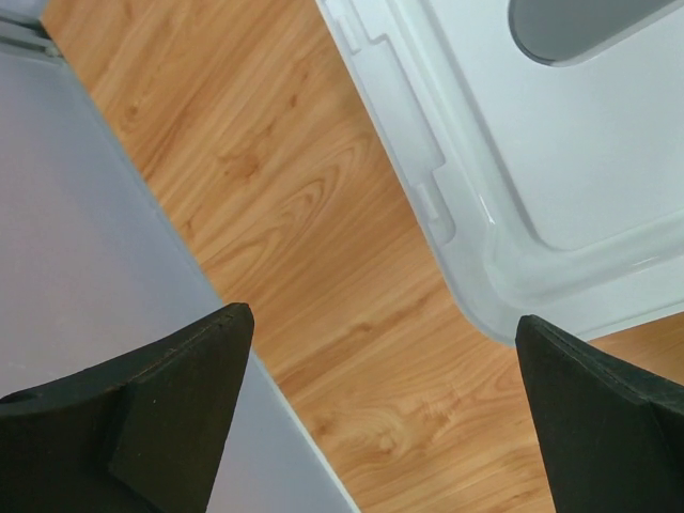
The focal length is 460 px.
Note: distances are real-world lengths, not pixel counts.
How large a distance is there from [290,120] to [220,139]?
74 mm

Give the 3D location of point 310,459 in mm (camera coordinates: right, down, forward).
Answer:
(-29, 190, 433)

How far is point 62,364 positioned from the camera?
366 millimetres

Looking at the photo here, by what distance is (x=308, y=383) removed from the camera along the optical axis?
0.413m

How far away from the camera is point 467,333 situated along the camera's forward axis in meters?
0.336

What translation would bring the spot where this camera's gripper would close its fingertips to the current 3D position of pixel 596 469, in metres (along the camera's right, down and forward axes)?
(0.038, 0.023, -0.061)

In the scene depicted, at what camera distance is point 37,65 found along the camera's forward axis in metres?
0.521

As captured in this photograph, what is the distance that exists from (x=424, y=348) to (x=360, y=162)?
15.2 cm

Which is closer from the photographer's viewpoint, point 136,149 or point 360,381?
point 360,381

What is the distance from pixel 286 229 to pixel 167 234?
168mm

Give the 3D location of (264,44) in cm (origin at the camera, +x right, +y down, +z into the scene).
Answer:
(-6.1, -17.0, 37.7)

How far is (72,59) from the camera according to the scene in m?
0.484

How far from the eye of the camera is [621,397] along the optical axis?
78mm

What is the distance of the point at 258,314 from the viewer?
42.7 centimetres

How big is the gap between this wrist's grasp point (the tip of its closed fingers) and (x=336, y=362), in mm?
257

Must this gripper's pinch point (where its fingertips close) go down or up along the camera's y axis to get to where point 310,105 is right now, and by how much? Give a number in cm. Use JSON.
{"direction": "up", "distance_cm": 13.9}

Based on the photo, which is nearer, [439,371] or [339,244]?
[439,371]

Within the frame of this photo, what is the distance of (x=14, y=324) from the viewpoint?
0.358 metres

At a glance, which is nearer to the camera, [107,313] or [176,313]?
[107,313]

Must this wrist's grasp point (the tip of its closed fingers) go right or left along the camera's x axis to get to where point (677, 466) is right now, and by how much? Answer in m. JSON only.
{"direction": "right", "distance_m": 0.036}

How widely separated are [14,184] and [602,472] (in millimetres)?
485

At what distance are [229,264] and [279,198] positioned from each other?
85 mm

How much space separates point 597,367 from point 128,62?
1.586 ft

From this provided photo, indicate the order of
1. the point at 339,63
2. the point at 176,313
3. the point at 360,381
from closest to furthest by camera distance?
the point at 339,63 < the point at 360,381 < the point at 176,313

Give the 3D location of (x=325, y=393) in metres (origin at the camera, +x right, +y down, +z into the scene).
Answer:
(-0.014, 0.121, 0.407)

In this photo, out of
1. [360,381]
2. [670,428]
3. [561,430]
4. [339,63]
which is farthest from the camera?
[360,381]

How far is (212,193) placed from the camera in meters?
0.429
